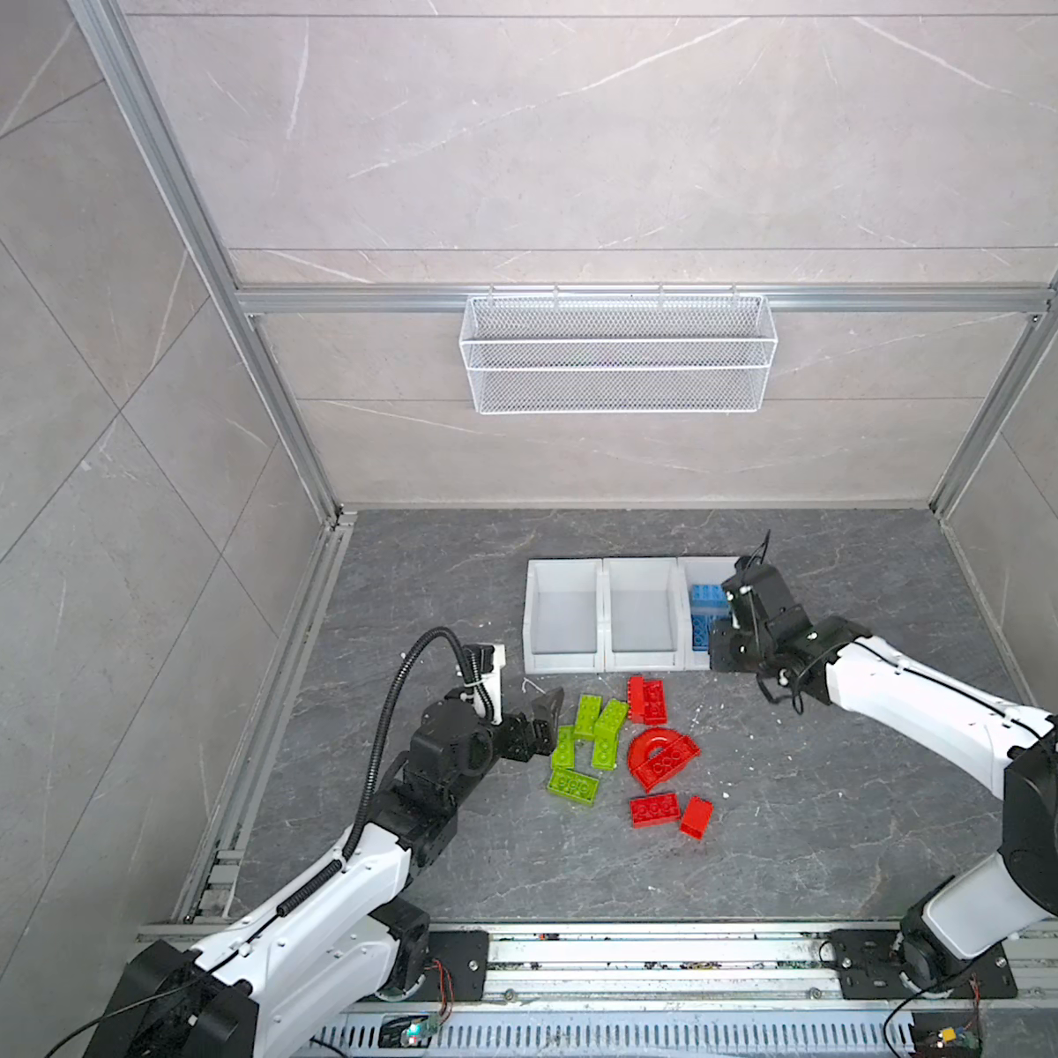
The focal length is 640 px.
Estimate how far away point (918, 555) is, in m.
1.168
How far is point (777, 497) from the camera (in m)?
1.266
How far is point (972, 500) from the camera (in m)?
1.222
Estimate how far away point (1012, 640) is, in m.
1.104
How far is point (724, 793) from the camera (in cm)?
88.3
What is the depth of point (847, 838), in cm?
84.8
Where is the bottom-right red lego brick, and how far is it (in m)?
(696, 818), 0.863 m
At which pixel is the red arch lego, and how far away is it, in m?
(657, 756), 0.894 m
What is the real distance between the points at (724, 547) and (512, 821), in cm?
59.7
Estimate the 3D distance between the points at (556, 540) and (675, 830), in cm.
55.0
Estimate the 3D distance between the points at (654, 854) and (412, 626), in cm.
52.7
